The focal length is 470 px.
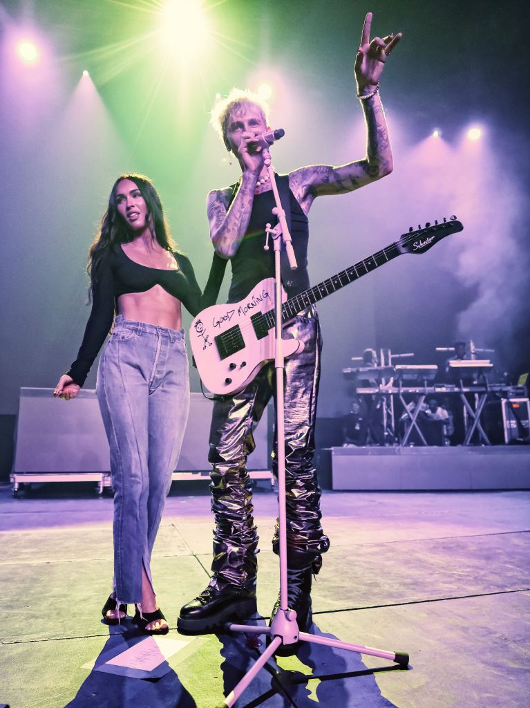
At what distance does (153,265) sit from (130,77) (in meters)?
7.80

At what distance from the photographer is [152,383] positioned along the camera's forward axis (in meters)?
1.91

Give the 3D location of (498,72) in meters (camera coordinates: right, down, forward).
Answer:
(4.43, -5.35, 8.88)

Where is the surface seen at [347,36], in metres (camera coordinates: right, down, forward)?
(1.48, -5.66, 8.33)

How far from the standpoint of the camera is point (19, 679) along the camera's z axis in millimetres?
1381

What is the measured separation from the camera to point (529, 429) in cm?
754

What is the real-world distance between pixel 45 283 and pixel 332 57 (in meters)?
6.54

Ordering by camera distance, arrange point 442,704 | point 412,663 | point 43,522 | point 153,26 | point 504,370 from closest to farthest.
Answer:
point 442,704, point 412,663, point 43,522, point 153,26, point 504,370

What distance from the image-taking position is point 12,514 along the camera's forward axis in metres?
4.57

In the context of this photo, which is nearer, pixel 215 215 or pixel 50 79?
pixel 215 215

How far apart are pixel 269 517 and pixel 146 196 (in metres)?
3.29

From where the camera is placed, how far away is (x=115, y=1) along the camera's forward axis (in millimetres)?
7355

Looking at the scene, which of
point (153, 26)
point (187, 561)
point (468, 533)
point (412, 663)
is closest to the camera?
point (412, 663)

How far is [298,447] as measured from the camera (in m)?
1.82

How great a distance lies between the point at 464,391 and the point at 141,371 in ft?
23.5

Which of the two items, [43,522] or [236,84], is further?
[236,84]

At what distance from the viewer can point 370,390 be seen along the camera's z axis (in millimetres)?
8094

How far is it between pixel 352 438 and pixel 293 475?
6.65 metres

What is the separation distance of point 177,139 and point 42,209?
106 inches

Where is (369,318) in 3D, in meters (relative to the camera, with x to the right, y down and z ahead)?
(2.09, -0.71, 9.37)

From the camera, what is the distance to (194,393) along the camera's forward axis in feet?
22.2

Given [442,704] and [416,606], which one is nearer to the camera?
[442,704]

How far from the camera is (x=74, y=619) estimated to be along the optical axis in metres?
1.88
